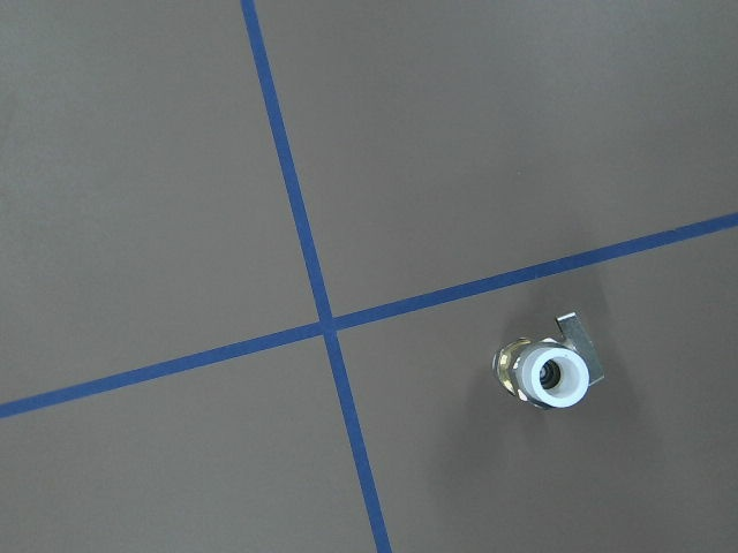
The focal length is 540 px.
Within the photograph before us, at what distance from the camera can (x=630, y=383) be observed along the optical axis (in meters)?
0.40

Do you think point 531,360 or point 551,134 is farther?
point 551,134

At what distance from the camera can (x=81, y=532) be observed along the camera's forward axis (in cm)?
38.9

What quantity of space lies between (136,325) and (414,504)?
0.799 ft

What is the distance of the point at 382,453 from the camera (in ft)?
1.29

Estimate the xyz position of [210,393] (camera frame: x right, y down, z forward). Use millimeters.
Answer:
(-117, 85, 395)

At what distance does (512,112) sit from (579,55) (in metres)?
0.07

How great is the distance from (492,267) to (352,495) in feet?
0.65

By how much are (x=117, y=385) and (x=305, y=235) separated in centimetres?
17.7

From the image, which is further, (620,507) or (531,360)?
(620,507)

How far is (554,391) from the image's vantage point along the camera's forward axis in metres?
0.32

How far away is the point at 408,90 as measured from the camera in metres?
0.41

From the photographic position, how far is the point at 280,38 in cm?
41.1

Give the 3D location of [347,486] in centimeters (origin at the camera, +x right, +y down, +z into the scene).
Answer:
(-1.6, 15.2, 39.1)

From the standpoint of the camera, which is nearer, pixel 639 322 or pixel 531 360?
pixel 531 360

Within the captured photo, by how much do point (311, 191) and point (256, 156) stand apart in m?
0.05

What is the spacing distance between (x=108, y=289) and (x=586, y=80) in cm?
39.6

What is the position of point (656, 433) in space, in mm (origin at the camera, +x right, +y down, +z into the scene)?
(213, 115, 396)

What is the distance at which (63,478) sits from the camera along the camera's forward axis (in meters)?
0.39

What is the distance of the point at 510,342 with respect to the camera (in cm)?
39.9

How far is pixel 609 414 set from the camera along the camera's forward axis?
1.300 ft
